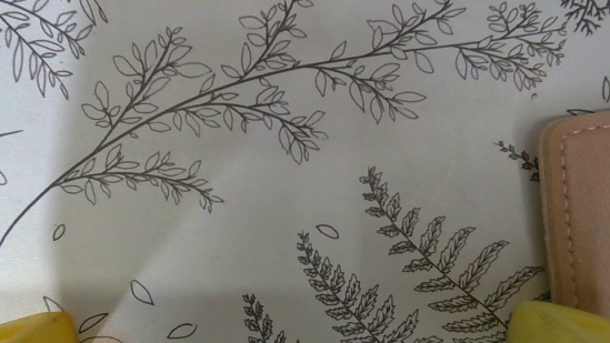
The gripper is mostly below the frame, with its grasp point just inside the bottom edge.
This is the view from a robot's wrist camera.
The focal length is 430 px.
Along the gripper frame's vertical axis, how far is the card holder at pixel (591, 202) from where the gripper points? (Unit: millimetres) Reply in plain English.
The gripper's vertical error to the card holder at pixel (591, 202), expressed in its own frame, is 28 mm up.
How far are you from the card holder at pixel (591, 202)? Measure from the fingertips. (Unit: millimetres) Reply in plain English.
The card holder at pixel (591, 202) is 67 mm away.
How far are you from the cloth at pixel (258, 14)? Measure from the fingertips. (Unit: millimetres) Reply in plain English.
The cloth at pixel (258, 14) is 67 mm away.
